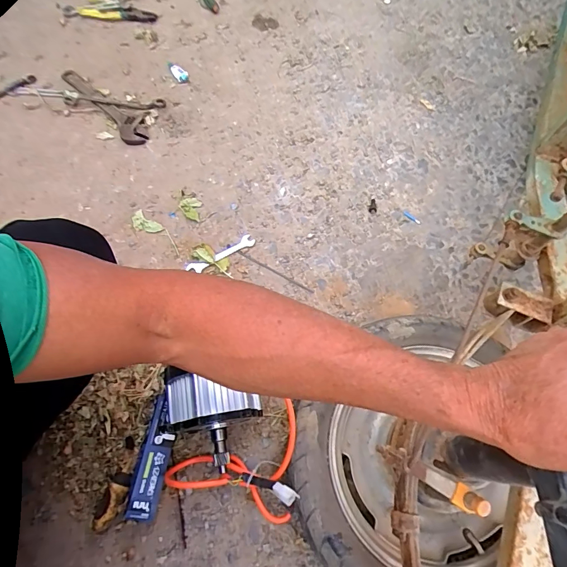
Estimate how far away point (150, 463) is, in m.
0.58
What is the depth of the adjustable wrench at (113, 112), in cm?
90.4
